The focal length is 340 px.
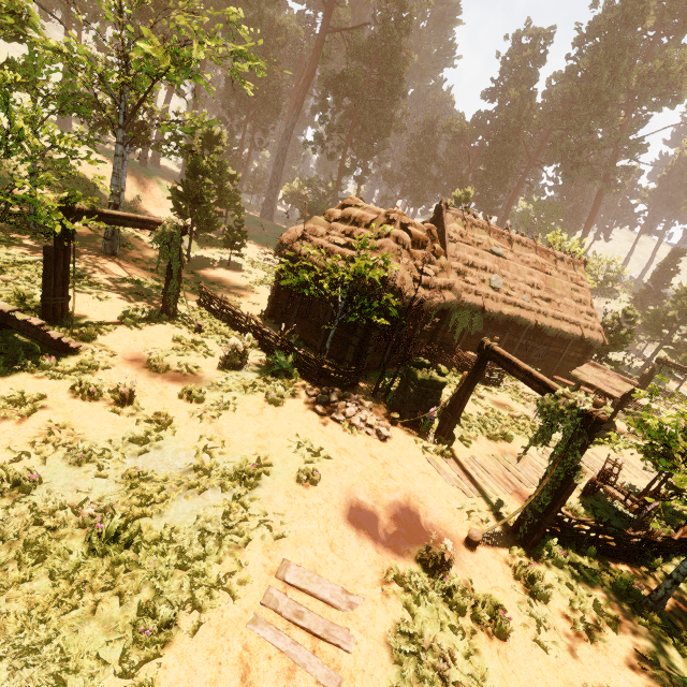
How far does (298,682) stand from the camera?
4371 mm

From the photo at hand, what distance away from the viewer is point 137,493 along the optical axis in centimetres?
591

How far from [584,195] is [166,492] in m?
79.1

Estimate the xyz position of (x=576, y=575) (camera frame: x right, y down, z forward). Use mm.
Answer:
(5090, 5066, 7488)

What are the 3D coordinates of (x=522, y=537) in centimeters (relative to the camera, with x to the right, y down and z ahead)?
(417, 452, 801)

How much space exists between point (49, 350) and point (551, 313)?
76.7 ft

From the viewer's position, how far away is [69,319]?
1030 cm

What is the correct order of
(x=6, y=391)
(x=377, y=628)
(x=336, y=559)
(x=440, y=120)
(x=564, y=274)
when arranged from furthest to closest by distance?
(x=440, y=120) → (x=564, y=274) → (x=6, y=391) → (x=336, y=559) → (x=377, y=628)

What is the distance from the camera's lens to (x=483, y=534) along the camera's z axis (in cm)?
752

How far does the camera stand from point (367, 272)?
9.34 metres

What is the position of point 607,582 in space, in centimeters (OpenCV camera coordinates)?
(588, 533, 766)

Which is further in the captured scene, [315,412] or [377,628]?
[315,412]

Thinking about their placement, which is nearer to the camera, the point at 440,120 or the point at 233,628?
the point at 233,628

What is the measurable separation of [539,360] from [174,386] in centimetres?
2155

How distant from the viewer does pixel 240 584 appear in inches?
205

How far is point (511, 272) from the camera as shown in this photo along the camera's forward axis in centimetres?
2069

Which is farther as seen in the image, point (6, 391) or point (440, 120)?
point (440, 120)

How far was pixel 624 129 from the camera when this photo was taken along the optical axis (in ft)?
175

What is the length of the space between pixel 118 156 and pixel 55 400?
1414 cm

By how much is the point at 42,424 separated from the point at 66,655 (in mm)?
4338

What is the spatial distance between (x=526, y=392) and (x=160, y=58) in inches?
832

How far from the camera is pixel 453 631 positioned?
5.38 meters

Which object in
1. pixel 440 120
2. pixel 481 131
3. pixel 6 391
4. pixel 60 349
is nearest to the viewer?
pixel 6 391
